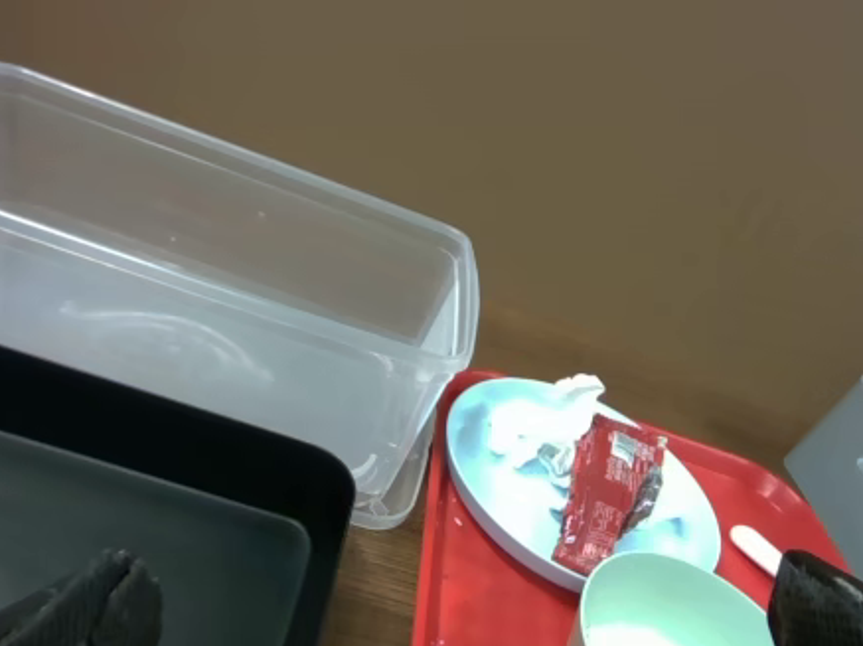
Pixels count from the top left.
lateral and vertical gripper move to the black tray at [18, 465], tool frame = left by 0.195 m, down by 0.092 m
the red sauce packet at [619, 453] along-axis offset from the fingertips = 0.260 m
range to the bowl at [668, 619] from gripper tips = 0.263 m
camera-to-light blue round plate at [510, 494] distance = 0.385 m
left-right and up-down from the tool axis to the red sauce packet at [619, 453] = right by 0.094 m, down by 0.156 m
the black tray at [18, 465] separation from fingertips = 0.267 m
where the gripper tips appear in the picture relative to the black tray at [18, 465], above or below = below
